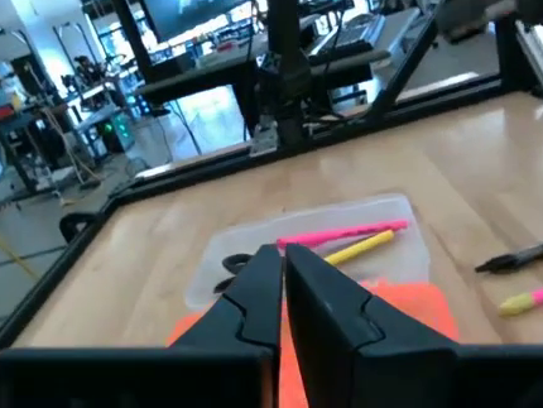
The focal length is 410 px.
the dark pen at column 507, row 263 target offset from fingertips:
Right: 0.211 m, down: 0.120 m and forward: 0.198 m.
the pink pen at column 327, row 236 from gripper fingertips:
0.350 m.
TCP to the yellow pen at column 366, row 244 along tool axis:
0.274 m.
